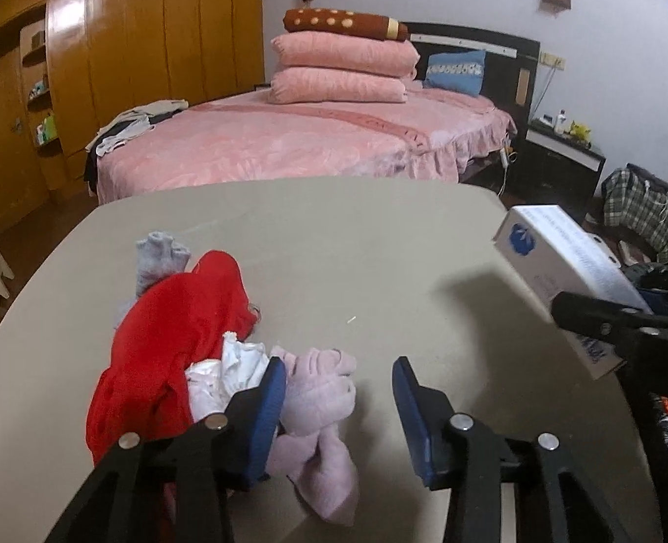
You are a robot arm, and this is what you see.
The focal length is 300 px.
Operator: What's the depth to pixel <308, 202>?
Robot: 30.7 cm
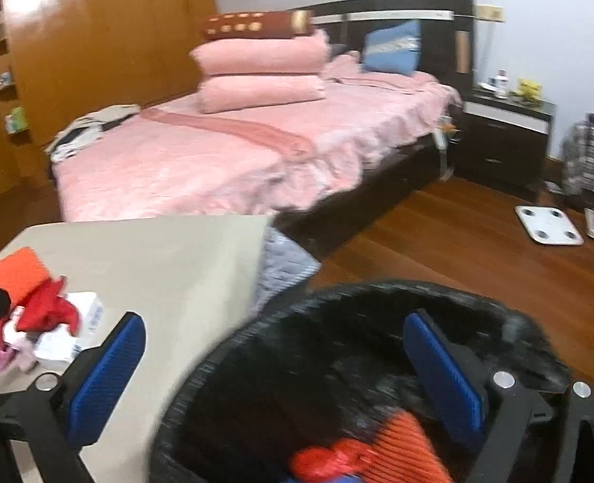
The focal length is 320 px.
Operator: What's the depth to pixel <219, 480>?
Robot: 22.2 cm
